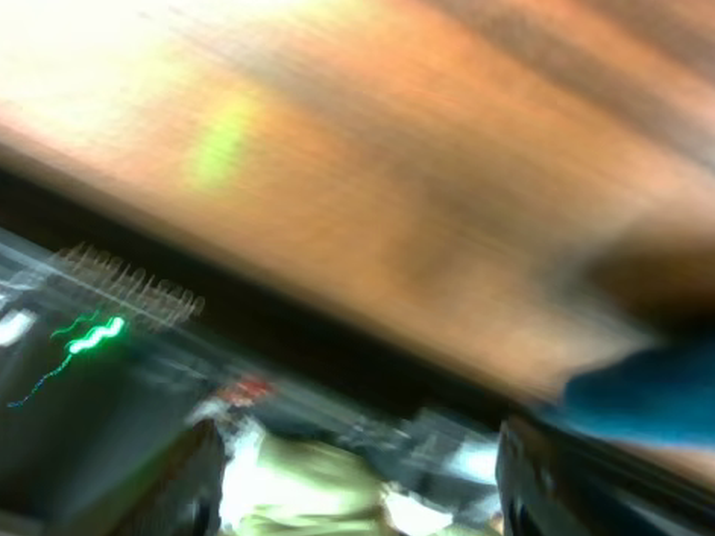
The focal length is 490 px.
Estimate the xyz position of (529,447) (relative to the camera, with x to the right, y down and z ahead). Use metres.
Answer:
(0.028, 0.029, 0.079)

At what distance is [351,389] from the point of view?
0.155 meters

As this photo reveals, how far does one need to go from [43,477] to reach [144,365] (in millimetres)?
39

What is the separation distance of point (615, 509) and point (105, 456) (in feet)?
0.435

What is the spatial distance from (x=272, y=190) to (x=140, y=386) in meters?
0.083

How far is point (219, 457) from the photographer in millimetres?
94

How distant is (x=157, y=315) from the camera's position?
5.92 inches

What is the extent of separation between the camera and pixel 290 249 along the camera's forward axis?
0.120 m

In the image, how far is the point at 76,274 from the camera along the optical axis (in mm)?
152

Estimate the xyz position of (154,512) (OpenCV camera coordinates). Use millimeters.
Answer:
(-27, 33, 66)

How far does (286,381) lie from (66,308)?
72mm

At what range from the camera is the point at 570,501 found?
6.3 centimetres

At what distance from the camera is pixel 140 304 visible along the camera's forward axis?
0.496ft

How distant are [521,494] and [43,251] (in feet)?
0.490

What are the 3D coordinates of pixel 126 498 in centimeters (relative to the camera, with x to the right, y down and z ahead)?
(-3.0, 3.0, 6.4)

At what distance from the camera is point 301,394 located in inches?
5.88

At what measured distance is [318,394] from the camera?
151 millimetres
